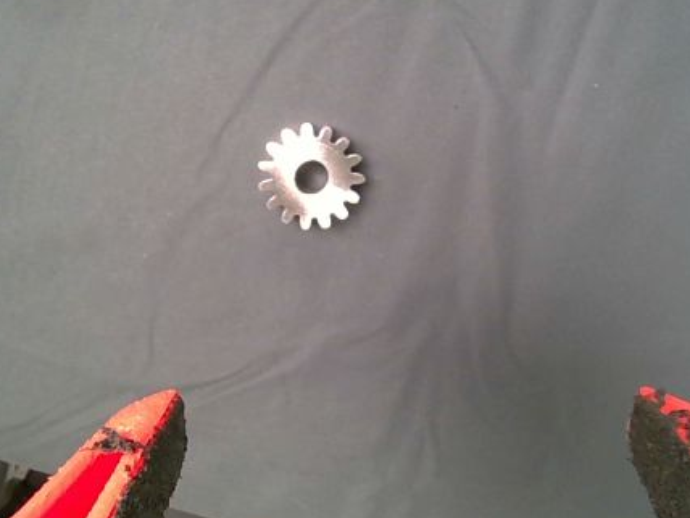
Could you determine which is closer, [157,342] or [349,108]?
[349,108]

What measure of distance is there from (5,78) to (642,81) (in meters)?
0.330

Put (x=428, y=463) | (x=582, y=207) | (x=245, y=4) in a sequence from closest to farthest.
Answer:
1. (x=245, y=4)
2. (x=582, y=207)
3. (x=428, y=463)

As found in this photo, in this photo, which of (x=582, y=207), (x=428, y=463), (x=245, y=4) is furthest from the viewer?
(x=428, y=463)

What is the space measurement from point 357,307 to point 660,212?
17.4cm

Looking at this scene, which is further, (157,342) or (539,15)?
(157,342)

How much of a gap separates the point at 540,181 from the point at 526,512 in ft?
0.638

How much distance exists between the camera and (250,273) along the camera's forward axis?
0.335m

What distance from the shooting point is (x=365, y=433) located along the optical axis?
1.163 ft

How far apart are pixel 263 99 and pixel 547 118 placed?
14.9 centimetres

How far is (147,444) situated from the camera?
0.083 m

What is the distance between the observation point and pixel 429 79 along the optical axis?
31.7 centimetres

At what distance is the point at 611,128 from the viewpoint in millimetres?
325

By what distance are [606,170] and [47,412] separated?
335 mm

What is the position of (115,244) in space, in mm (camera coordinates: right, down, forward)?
(-122, -8, 330)

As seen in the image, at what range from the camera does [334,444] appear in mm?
356

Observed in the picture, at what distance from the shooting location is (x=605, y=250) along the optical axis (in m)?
0.336

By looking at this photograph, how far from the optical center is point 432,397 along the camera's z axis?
0.350m

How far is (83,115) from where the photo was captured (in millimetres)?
317

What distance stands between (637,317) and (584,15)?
0.547ft

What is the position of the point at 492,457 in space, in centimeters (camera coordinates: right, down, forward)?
(8.5, 11.5, 35.8)

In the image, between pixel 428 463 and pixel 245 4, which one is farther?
pixel 428 463

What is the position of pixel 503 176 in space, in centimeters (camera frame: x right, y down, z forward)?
(8.5, -4.4, 32.7)
